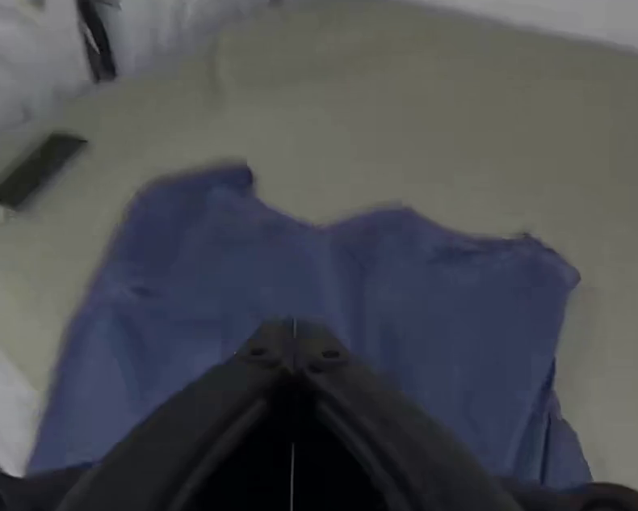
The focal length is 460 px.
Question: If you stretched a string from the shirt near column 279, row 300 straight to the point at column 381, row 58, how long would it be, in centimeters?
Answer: 54.4 centimeters

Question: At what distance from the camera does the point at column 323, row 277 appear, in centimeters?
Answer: 38.4 centimeters

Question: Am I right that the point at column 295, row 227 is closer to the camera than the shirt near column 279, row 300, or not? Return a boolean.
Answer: false

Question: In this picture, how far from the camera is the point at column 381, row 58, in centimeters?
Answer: 73.9 centimeters

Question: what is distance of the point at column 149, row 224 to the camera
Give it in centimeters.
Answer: 42.3 centimeters

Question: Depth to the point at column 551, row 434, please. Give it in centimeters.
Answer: 29.1 centimeters

